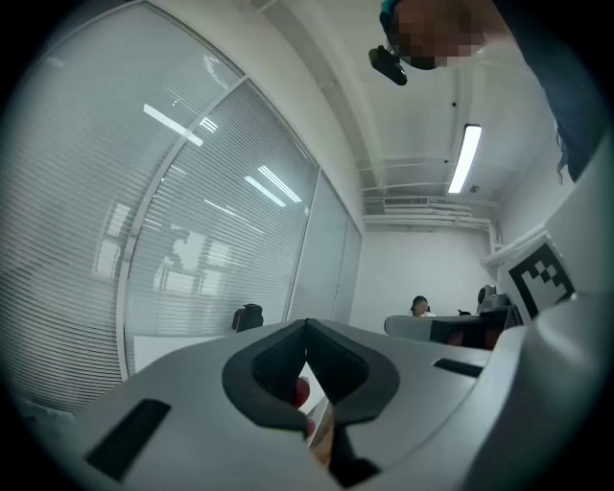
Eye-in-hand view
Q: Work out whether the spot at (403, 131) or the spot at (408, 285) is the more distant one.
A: spot at (408, 285)
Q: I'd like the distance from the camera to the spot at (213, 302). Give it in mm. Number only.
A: 661
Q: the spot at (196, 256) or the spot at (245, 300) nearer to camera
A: spot at (196, 256)
